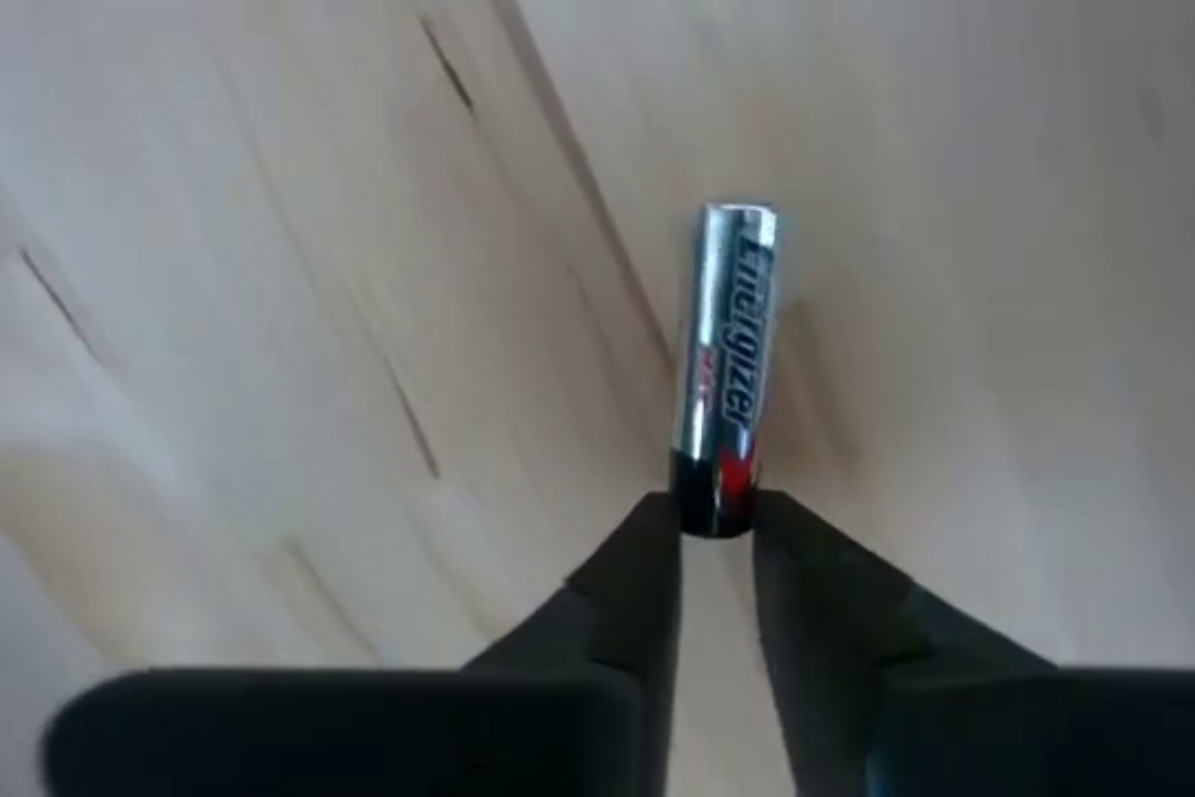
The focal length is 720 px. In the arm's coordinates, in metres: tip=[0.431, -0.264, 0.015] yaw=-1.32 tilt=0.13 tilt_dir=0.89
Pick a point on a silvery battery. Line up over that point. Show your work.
Silvery battery: at (726, 330)
Going straight down, the gripper lands at: (710, 529)
Gap right in the picture ≈ 0.002 m
Gap up in the picture ≈ 0.031 m
Picture right, in the arm's axes = (cos(yaw), sin(yaw)) = (cos(-1.32), sin(-1.32)) = (0.248, -0.969)
Picture up, in the arm's axes = (-sin(yaw), cos(yaw)) = (0.969, 0.248)
Move = gap right * picture right + gap up * picture up = 0.002 * (0.248, -0.969) + 0.031 * (0.969, 0.248) = (0.031, 0.006) m
Target = tip + move = (0.431, -0.264) + (0.031, 0.006) = (0.462, -0.258) m
Length of the move = sqrt(0.031^2 + 0.006^2) = 0.032 m
Lined up before moving (within 0.02 m)? 0.032 >= 0.02, so no
